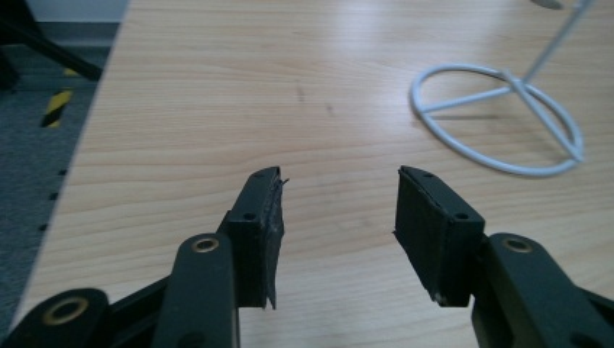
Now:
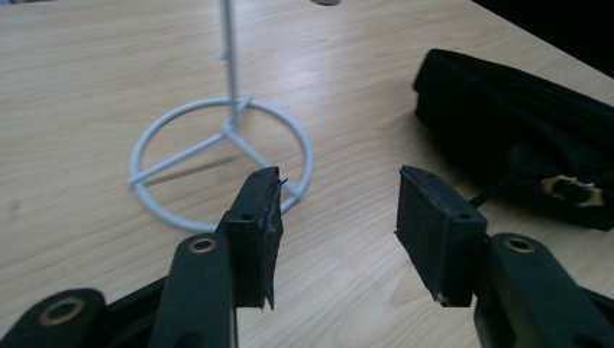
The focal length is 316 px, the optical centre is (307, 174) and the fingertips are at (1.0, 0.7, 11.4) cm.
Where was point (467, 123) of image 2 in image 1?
out of view
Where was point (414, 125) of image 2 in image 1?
out of view
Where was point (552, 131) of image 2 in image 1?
out of view
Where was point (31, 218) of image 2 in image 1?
[343, 118]
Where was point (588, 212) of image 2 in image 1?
out of view
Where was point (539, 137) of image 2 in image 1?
out of view
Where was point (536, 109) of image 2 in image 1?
out of view
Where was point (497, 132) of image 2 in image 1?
out of view
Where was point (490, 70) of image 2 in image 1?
out of view
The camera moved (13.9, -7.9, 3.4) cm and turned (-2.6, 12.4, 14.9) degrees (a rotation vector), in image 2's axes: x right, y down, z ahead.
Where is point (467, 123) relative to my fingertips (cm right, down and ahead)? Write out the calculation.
In image 1: out of view, so can't triangulate
Depth by eye ≈ 24.7 cm
Right of the camera = (x - centre x) * depth / focal length = (467 - 307) * 24.7 / 316 = 12.5 cm
Down from the camera = (y - centre y) * depth / focal length = (123 - 174) * 24.7 / 316 = -4.0 cm
From the fingertips = (right, down, depth) - fingertips = (12.5, -4.0, 24.7) - (1.0, 0.7, 11.4) = (11.5, -4.7, 13.3) cm
Would the fingertips close on that exact spot? no
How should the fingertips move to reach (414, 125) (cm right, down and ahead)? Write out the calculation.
In image 1: out of view, so can't triangulate
Depth by eye ≈ 29.9 cm
Right of the camera = (x - centre x) * depth / focal length = (414 - 307) * 29.9 / 316 = 10.1 cm
Down from the camera = (y - centre y) * depth / focal length = (125 - 174) * 29.9 / 316 = -4.6 cm
From the fingertips = (right, down, depth) - fingertips = (10.1, -4.6, 29.9) - (1.0, 0.7, 11.4) = (9.1, -5.3, 18.5) cm
Would the fingertips close on that exact spot? no
